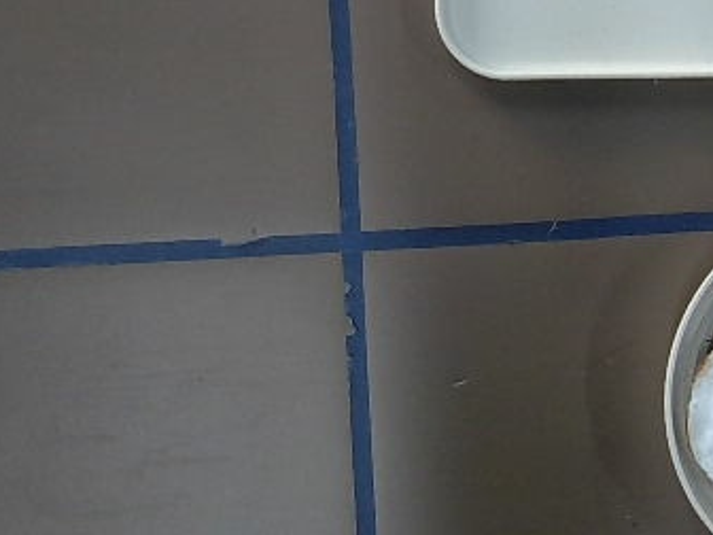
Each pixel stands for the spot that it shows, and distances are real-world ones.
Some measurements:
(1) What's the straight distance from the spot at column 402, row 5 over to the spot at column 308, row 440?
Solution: about 8.8 inches
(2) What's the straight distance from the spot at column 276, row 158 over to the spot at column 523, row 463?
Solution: about 7.8 inches
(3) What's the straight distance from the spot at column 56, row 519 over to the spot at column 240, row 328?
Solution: about 5.3 inches
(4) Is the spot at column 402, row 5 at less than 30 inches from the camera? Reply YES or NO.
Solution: YES
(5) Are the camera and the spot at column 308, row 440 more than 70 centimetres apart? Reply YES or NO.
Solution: NO
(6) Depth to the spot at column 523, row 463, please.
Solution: about 19.5 inches
